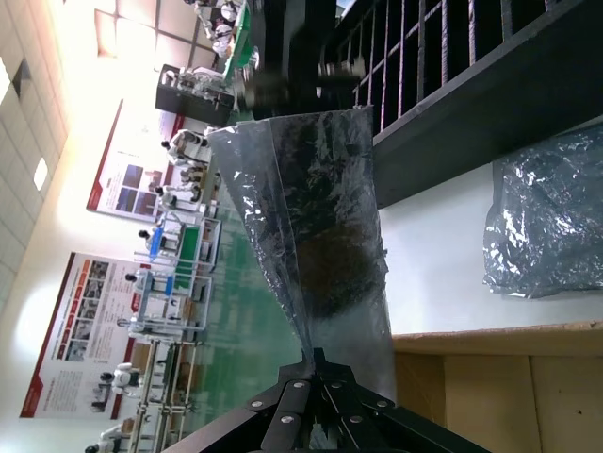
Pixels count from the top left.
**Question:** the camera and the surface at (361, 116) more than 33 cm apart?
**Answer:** No

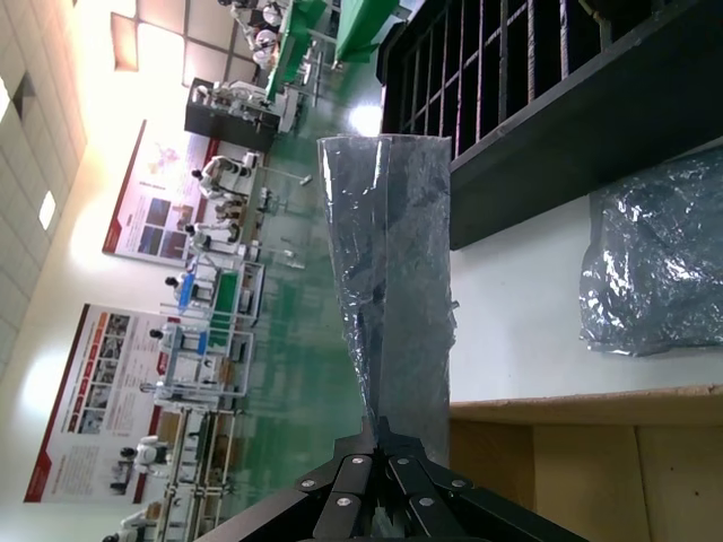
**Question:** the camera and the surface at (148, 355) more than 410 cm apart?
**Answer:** Yes

